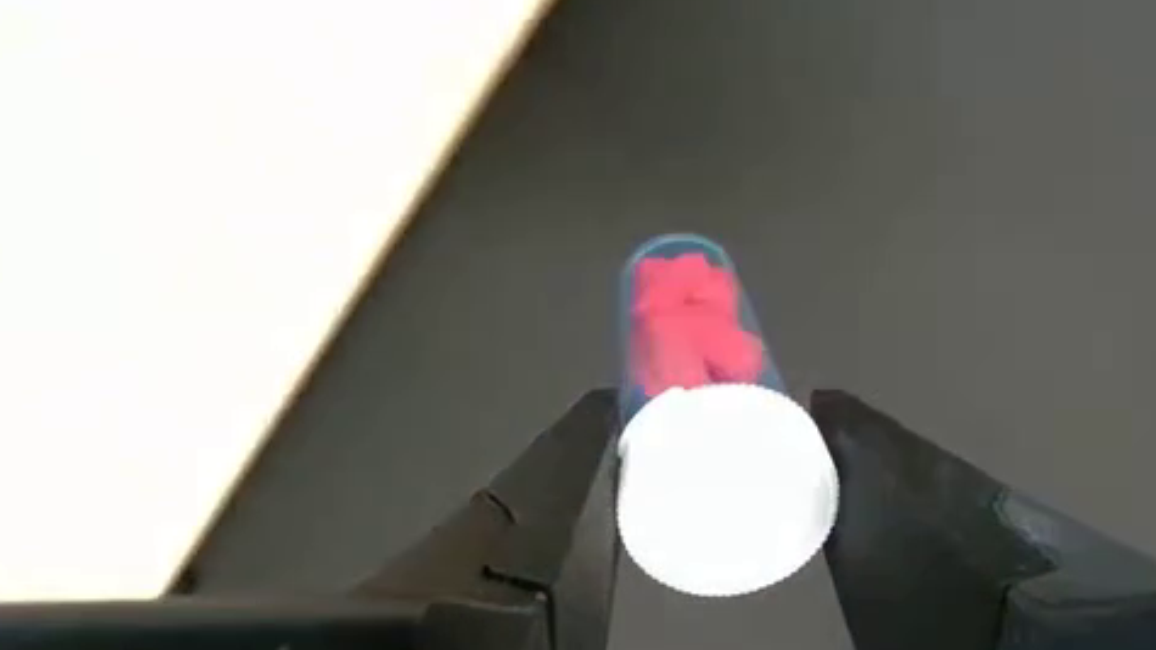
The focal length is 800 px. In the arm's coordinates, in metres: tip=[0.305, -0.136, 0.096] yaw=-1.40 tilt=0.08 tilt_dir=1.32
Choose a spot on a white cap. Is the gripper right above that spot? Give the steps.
White cap: at (726, 497)
Going straight down, the gripper lands at: (733, 438)
Offset right in the picture ≈ -0.001 m
Offset up in the picture ≈ 0.004 m
Picture right, in the arm's axes = (cos(yaw), sin(yaw)) = (cos(-1.40), sin(-1.40)) = (0.170, -0.985)
Picture up, in the arm's axes = (-sin(yaw), cos(yaw)) = (0.985, 0.170)
Move = offset right * picture right + offset up * picture up = -0.001 * (0.170, -0.985) + 0.004 * (0.985, 0.170) = (0.004, 0.002) m
New position = tip + move = (0.305, -0.136) + (0.004, 0.002) = (0.309, -0.134) m
Distance to move = sqrt(0.004^2 + 0.002^2) = 0.004 m
Lined up (within 0.02 m)? 0.004 < 0.02, so yes
